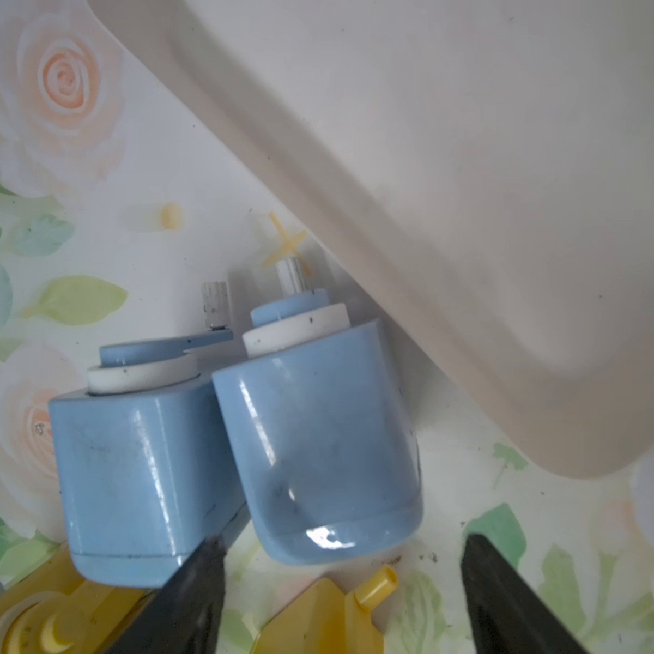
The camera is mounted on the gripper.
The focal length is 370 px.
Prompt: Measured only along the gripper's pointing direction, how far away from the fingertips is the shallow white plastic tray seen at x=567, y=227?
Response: About 9.7 centimeters.

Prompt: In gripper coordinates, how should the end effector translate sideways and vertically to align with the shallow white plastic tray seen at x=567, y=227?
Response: Go 9.4 centimeters to the right and 5.8 centimeters up.

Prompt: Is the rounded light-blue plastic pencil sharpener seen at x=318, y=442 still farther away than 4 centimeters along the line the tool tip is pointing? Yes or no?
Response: No.

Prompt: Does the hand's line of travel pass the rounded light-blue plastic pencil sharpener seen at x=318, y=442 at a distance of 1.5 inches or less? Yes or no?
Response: Yes.

